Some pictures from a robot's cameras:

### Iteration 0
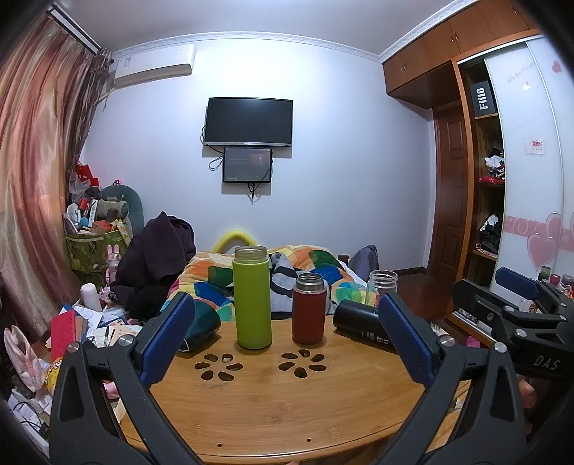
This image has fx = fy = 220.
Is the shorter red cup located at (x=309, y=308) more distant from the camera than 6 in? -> yes
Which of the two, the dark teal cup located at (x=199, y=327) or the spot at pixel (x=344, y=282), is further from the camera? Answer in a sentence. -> The spot at pixel (x=344, y=282) is further.
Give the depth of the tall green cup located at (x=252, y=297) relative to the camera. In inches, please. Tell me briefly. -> Approximately 13.6 in.
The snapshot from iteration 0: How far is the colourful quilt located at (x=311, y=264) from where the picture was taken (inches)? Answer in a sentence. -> It's roughly 42.1 in from the lens.

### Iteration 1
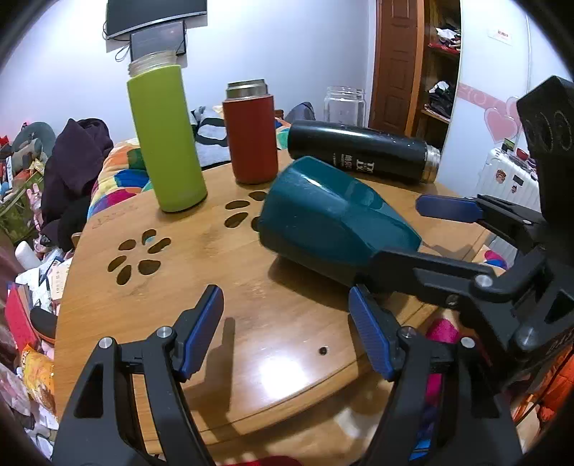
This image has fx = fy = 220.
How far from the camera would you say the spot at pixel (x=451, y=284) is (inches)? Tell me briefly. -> Looks like 2.4 in.
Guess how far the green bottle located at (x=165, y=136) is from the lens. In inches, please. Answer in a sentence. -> It's roughly 7.3 in from the lens.
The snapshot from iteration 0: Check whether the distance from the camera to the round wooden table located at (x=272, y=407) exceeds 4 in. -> yes
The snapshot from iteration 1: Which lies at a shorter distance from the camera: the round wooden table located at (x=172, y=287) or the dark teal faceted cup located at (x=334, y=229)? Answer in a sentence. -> The dark teal faceted cup is in front.
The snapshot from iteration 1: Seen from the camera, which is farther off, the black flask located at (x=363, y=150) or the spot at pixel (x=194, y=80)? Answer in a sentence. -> The spot at pixel (x=194, y=80) is further away.
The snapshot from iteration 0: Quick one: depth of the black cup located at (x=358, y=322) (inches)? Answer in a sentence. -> It's roughly 14.8 in from the lens.
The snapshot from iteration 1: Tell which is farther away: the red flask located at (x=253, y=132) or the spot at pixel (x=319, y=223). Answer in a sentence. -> It would be the red flask located at (x=253, y=132).
